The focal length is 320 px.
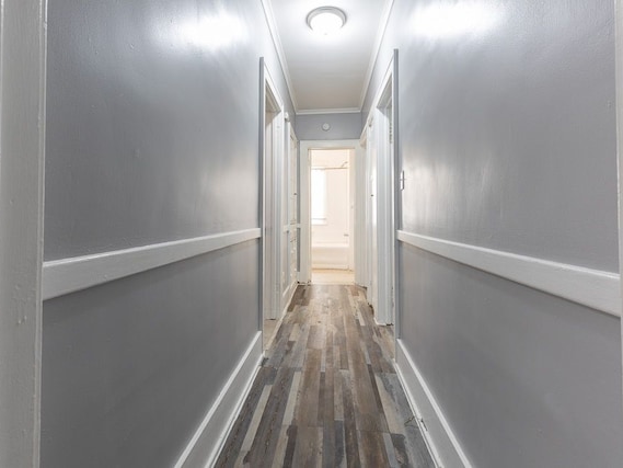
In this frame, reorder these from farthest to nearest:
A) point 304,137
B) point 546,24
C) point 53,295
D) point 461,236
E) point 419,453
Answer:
1. point 304,137
2. point 419,453
3. point 461,236
4. point 546,24
5. point 53,295

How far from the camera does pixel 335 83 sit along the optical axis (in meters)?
3.44

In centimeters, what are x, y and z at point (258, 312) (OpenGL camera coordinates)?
(-34, -51, -206)

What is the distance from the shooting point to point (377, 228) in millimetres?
2843

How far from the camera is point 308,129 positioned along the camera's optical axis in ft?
13.8

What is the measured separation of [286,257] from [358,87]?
201 cm

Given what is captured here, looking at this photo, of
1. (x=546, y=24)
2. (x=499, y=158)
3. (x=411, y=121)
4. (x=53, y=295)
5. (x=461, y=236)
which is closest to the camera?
(x=53, y=295)

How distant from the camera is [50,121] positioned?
20.0 inches

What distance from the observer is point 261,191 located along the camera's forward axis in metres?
2.08

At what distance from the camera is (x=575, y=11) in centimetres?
57

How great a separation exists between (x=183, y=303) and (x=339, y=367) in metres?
1.28

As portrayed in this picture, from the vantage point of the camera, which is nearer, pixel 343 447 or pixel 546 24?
pixel 546 24

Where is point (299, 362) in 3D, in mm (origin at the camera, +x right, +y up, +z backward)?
(-77, -816, -2048)

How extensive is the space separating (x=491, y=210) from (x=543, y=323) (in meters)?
0.32

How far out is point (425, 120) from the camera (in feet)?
4.75

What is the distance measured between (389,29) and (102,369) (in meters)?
2.50

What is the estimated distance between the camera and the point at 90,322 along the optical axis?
61cm

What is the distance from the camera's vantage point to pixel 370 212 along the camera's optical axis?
3.19m

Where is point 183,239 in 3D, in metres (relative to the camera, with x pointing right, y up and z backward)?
(-0.40, -0.02, -1.00)

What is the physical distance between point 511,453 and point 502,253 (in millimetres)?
476

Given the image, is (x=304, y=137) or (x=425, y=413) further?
(x=304, y=137)

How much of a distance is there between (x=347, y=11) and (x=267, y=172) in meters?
1.29

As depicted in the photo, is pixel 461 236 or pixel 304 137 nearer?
pixel 461 236
